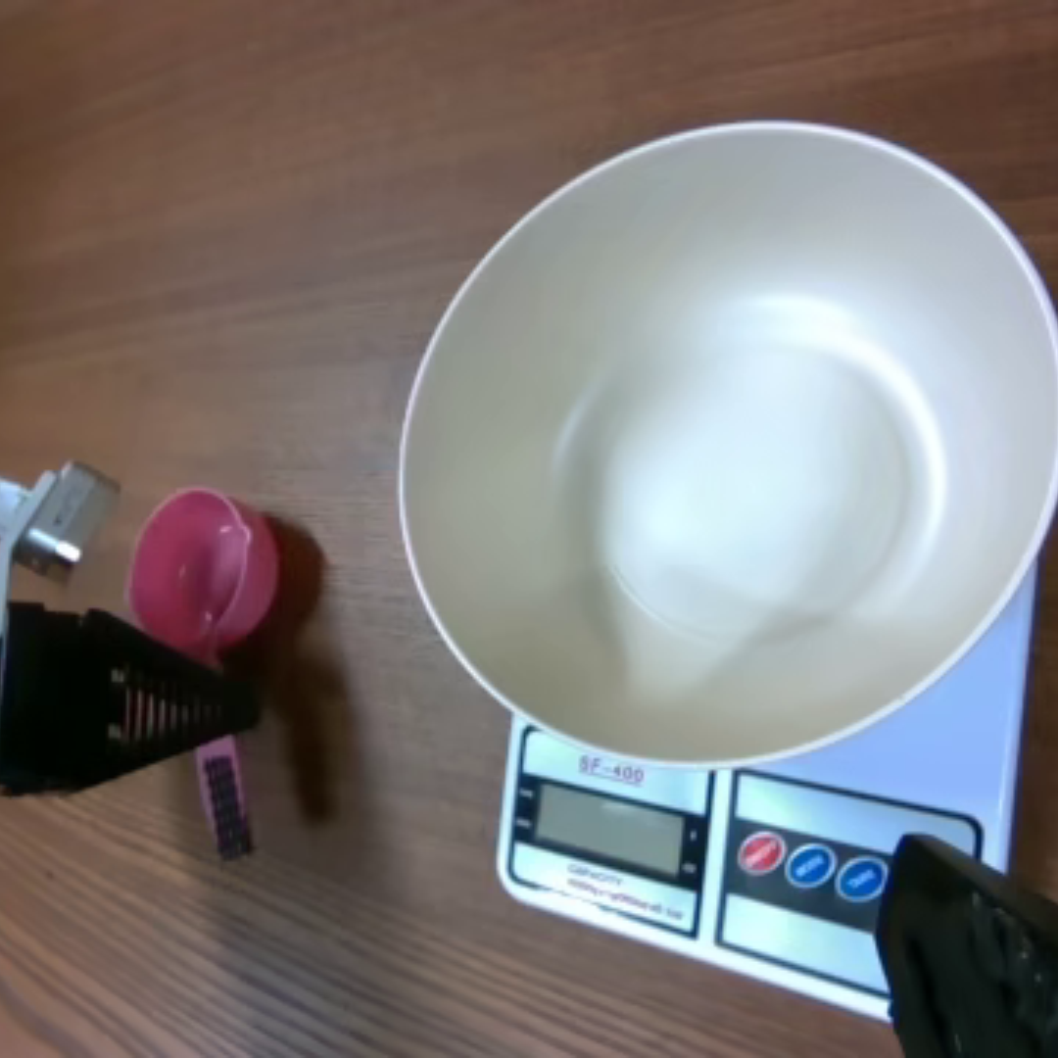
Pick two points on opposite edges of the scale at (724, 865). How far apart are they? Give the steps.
Physical size ≈ 14.7 cm
Edges: (553, 911), (1014, 780)
Apparent size = √((1014 − 553)² + (911 − 780)²) = 479 px
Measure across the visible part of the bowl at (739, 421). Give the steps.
Physical size ≈ 16.1 cm
Edges: (734, 124), (734, 762)
Apparent size = 762 − 124 = 638 px
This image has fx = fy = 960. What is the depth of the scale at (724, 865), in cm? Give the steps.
Depth = focal length × physical size / apparent size = 960 × 14.7 / 479 = 29.5 cm
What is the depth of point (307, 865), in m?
0.398
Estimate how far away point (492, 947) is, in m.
0.347
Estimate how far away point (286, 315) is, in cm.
47.4
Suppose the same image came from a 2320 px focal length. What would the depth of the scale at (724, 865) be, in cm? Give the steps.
Depth = focal length × physical size / apparent size = 2320 × 14.7 / 479 = 71.2 cm
